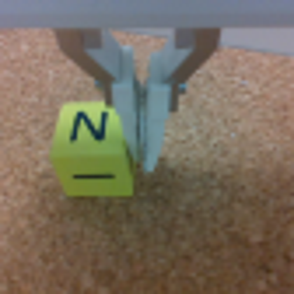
What would you say the width of the yellow block at pixel 89,155 is? -> about 0.030 m
Tell me how long the yellow block at pixel 89,155 is, end to end. -> about 0.045 m
